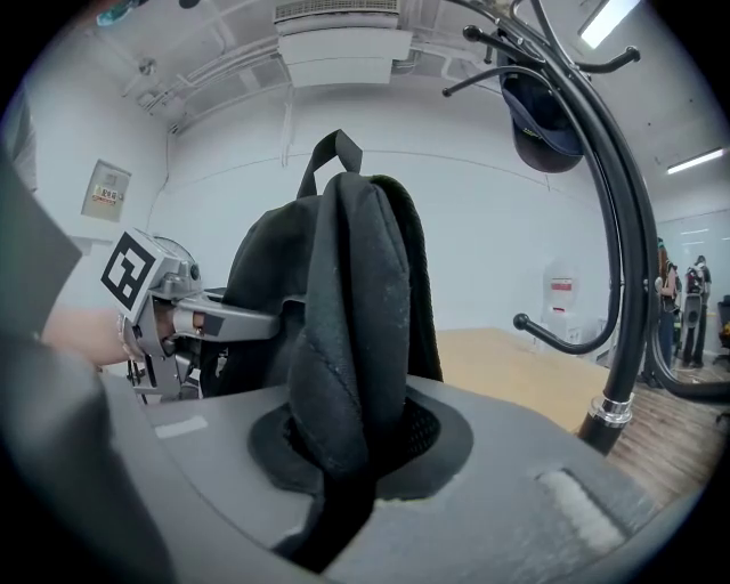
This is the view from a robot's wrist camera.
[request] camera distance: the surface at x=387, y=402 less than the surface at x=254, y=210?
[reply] Yes.
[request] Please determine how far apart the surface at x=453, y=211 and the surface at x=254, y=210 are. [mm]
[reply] Looks like 1512 mm.
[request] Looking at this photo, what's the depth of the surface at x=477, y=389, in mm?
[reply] Estimated at 460 mm.
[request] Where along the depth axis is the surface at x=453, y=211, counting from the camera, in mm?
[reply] It's roughly 1141 mm from the lens.
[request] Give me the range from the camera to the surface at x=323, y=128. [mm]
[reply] The depth is 1125 mm.
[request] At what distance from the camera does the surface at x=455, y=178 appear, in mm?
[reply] About 1133 mm from the camera.
